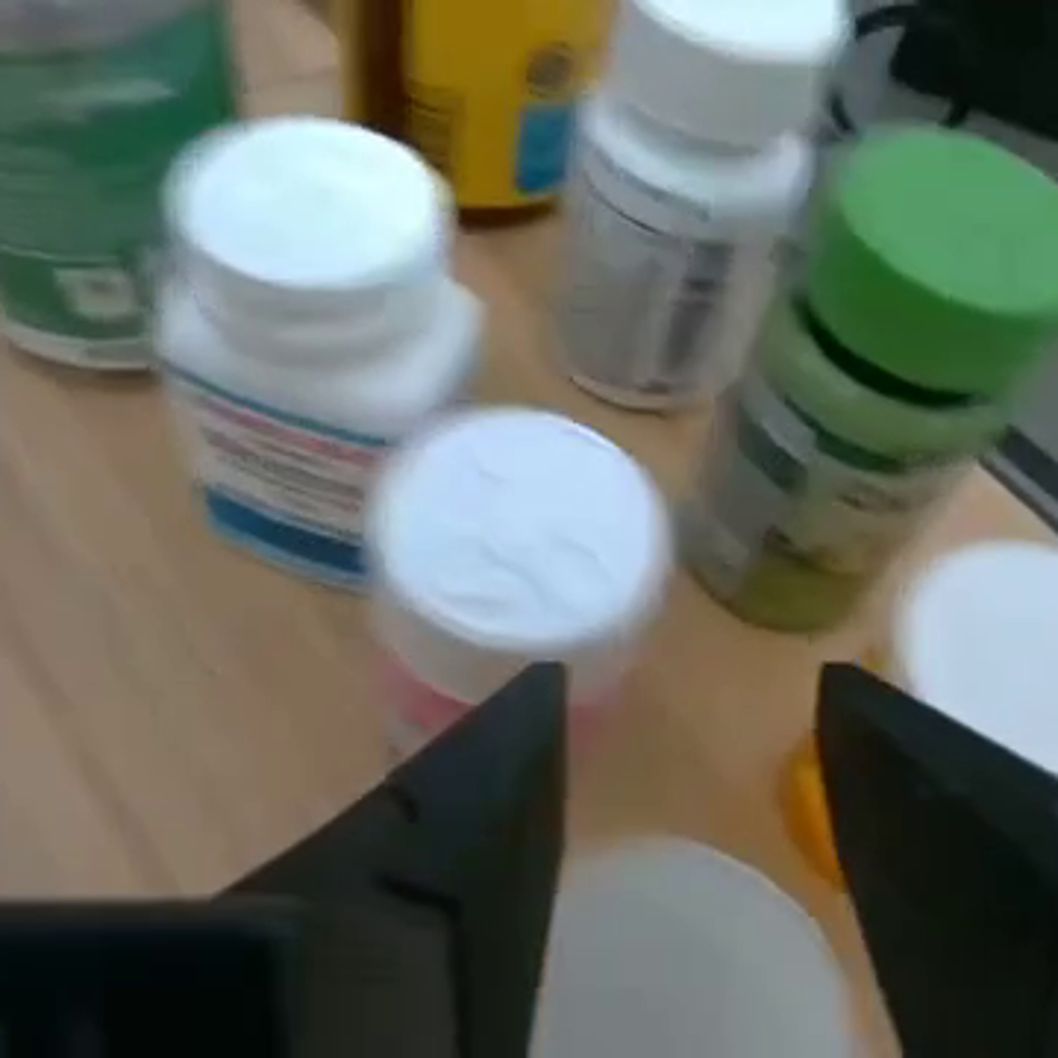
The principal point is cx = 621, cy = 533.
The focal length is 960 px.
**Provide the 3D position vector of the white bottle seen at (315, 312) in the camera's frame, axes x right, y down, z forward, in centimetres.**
(-4.5, -3.3, 14.0)

